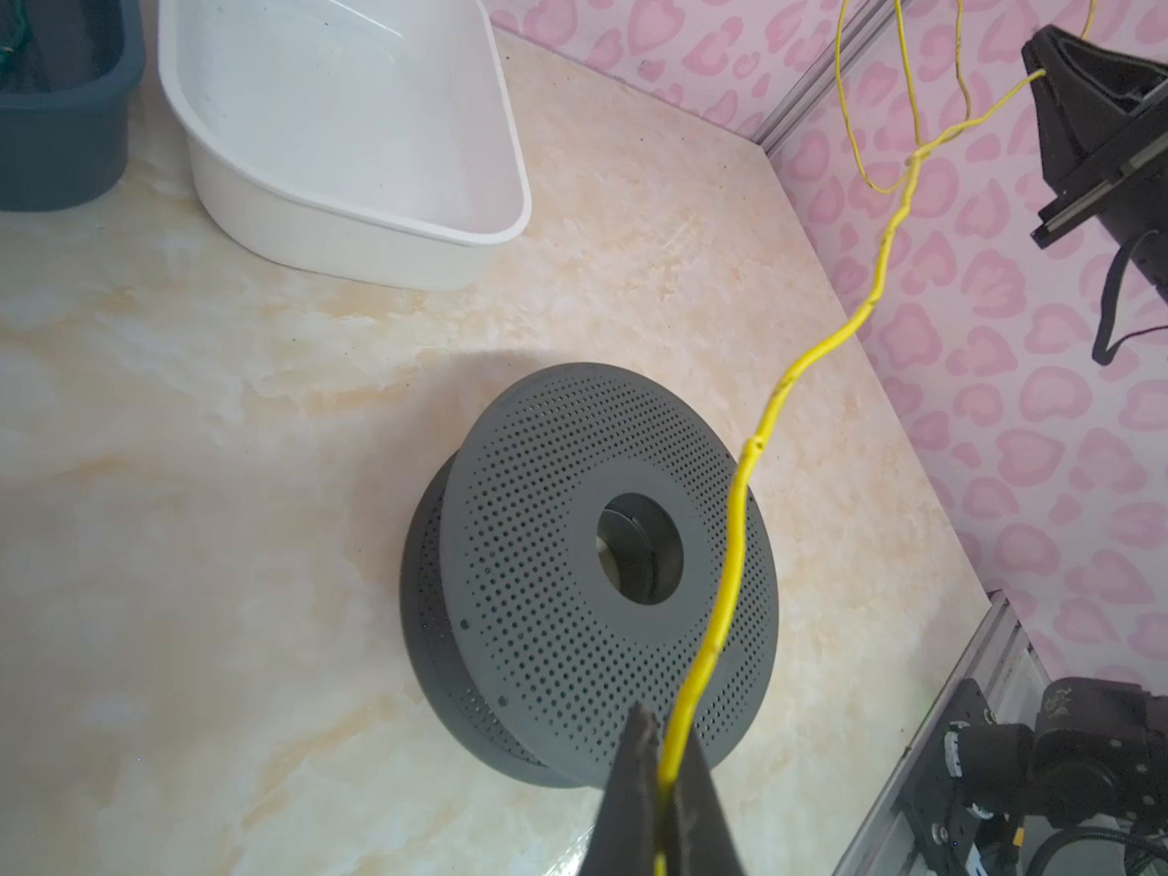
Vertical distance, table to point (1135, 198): 29 centimetres.
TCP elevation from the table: 18 centimetres.
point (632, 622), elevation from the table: 7 centimetres.
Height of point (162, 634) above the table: 0 centimetres.
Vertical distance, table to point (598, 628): 7 centimetres.
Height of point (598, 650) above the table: 7 centimetres.
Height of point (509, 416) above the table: 7 centimetres.
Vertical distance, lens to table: 27 centimetres.
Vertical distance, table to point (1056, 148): 27 centimetres.
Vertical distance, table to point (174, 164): 0 centimetres.
